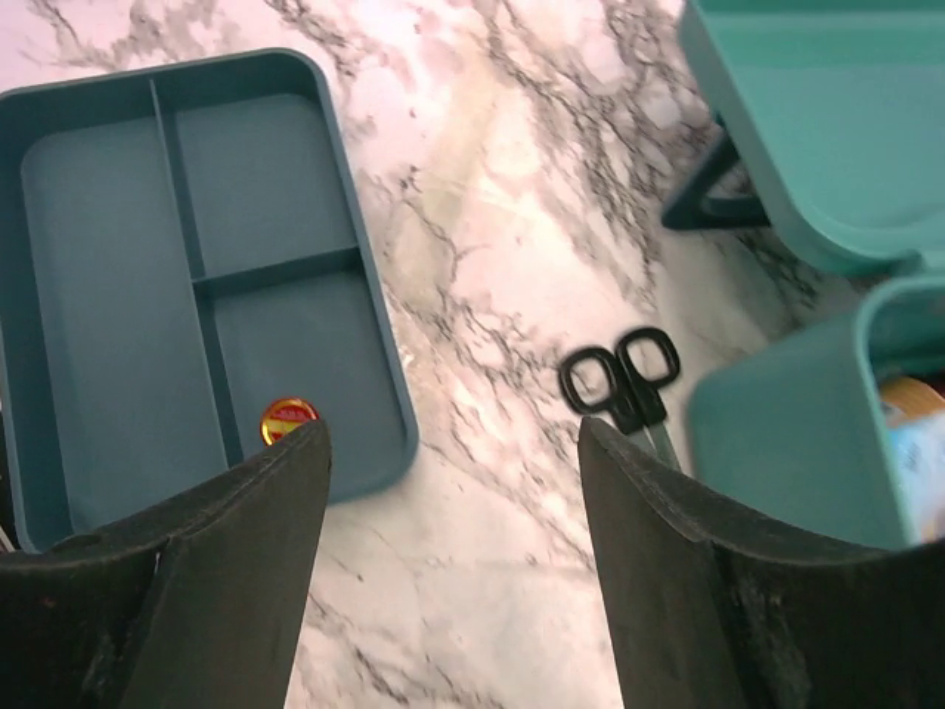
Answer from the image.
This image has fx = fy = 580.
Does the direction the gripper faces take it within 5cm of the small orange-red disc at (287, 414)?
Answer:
No
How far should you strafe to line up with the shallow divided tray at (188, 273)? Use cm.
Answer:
Left: 12.7cm
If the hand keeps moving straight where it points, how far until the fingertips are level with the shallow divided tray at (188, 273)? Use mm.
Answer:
Approximately 123mm
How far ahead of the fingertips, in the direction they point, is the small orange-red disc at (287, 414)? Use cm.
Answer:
Approximately 6.7cm
